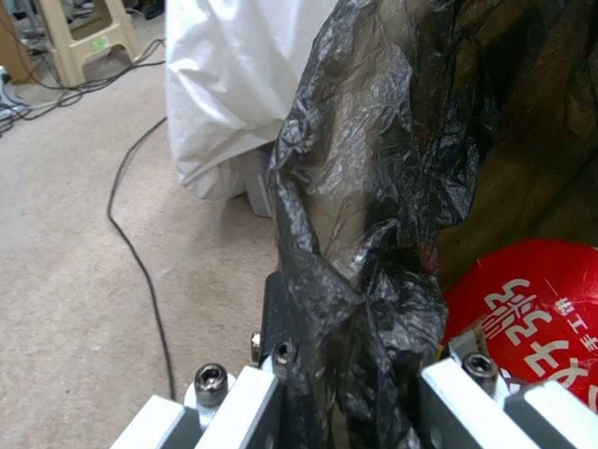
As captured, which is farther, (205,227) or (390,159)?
(205,227)

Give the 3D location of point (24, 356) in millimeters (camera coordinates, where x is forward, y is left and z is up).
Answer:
(715, 507, -182)

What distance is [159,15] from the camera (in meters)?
2.105

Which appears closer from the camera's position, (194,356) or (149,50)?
(194,356)

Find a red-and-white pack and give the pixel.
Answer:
(577, 331)

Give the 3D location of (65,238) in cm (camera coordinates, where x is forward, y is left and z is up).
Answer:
(93.5, 55.8, -2.5)

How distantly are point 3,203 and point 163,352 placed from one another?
2.590 feet

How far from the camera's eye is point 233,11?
0.576 meters

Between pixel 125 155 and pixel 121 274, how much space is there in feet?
1.408

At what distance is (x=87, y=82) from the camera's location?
163.5 cm

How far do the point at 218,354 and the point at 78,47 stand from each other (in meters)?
1.436

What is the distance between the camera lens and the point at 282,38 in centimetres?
56.1

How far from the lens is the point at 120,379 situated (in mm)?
643

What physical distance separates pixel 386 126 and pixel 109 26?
72.45 inches

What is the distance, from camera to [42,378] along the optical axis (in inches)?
26.49

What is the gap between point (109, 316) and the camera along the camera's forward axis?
2.435ft

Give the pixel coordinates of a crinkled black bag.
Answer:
(373, 201)

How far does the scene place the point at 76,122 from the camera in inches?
54.69

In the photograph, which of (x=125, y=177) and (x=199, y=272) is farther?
(x=125, y=177)
